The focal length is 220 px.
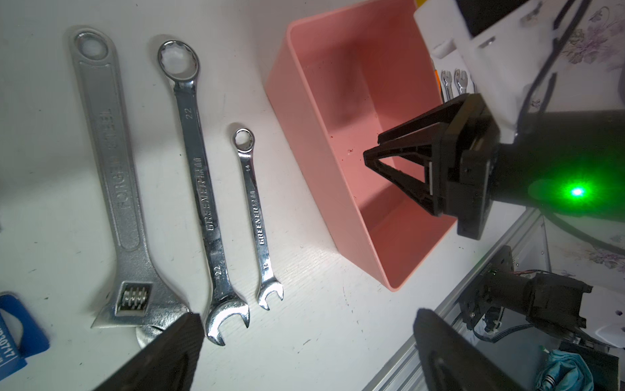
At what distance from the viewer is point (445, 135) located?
0.146 metres

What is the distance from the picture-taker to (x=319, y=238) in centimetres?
27.0

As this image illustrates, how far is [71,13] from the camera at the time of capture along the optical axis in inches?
6.43

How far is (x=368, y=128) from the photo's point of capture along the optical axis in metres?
0.300

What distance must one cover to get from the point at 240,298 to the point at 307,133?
16.6cm

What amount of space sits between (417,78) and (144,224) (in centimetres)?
30.4

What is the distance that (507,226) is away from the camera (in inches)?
19.98

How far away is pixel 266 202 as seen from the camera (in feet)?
0.778

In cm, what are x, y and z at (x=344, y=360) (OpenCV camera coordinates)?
(4.2, 20.1, 29.5)

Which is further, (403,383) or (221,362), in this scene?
(403,383)

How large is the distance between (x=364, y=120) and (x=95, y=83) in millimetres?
266

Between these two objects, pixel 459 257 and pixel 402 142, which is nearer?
pixel 402 142

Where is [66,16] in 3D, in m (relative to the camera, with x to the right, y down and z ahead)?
(-0.181, -0.124, 0.162)

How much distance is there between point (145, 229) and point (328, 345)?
0.778 feet

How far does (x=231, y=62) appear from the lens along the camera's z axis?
0.216m

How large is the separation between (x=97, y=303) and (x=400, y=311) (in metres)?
0.358

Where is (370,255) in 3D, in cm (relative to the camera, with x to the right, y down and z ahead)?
(5.4, 5.2, 21.1)

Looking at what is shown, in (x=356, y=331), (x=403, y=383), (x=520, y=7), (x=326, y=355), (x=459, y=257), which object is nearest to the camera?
(x=520, y=7)

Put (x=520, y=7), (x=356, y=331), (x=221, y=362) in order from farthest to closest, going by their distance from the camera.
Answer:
(x=356, y=331), (x=221, y=362), (x=520, y=7)

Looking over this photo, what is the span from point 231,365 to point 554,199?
0.287 meters

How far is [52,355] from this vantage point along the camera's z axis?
0.162 meters

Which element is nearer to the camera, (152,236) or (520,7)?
(520,7)

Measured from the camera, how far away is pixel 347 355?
0.976ft
